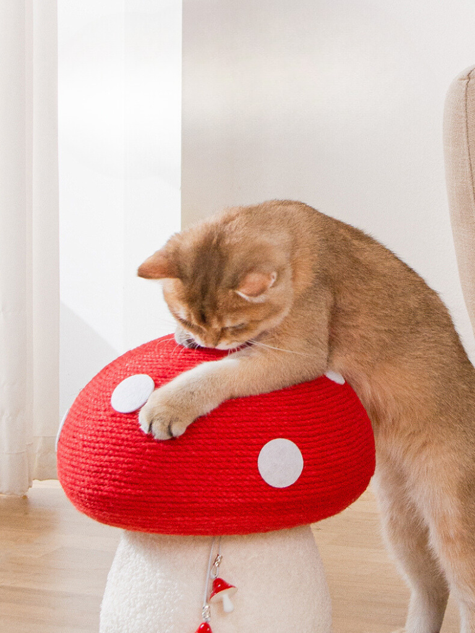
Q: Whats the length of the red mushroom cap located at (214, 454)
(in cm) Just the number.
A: 30.0
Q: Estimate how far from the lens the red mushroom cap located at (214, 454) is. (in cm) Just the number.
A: 103.4
